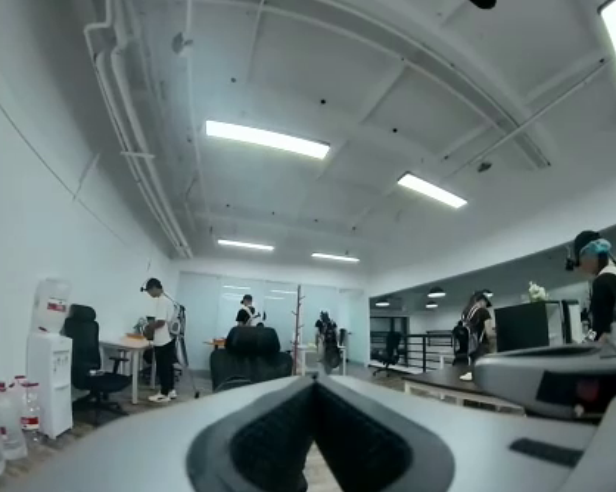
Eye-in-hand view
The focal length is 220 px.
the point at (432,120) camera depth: 2.5 metres
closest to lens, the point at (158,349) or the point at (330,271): the point at (158,349)
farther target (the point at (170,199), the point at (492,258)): the point at (170,199)
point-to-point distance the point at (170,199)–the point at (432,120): 4.8 metres
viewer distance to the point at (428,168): 3.4 metres
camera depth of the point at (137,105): 2.1 metres
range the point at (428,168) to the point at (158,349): 4.8 metres
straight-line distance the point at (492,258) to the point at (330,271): 4.0 metres
